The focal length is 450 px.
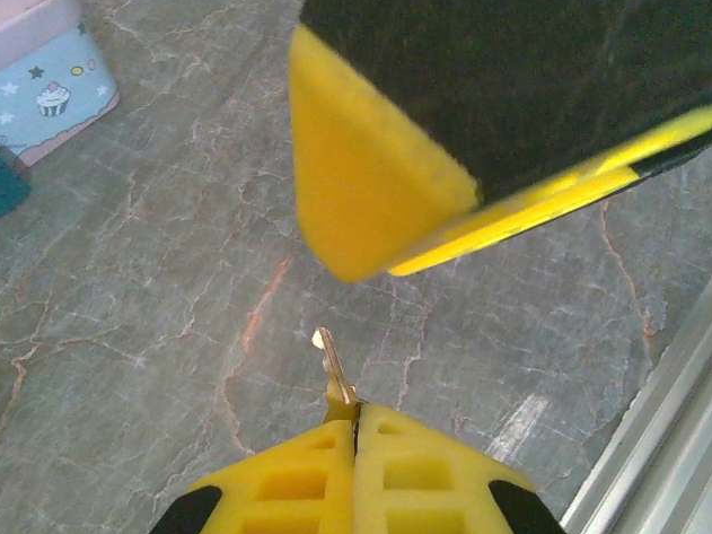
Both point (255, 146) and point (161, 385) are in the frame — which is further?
point (255, 146)

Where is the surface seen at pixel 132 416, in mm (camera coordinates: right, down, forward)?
(-104, 70, 204)

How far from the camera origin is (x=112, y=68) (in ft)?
0.853

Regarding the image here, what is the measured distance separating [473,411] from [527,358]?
44mm

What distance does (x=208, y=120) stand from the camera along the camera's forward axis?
10.21 inches

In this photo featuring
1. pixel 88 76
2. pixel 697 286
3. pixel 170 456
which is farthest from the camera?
pixel 697 286

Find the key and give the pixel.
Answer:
(333, 374)

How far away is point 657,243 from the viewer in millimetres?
283

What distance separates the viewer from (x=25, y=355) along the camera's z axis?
0.205 metres

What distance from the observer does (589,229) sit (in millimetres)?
278

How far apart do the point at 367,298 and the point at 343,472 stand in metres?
0.173

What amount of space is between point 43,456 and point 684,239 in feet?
1.241

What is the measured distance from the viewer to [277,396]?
8.57 inches

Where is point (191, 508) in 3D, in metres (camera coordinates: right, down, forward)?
(-0.022, 0.033, 0.060)

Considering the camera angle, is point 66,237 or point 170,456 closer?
point 170,456

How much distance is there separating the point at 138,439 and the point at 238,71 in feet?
0.706

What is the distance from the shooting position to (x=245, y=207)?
24.6cm

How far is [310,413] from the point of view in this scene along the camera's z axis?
21.8cm
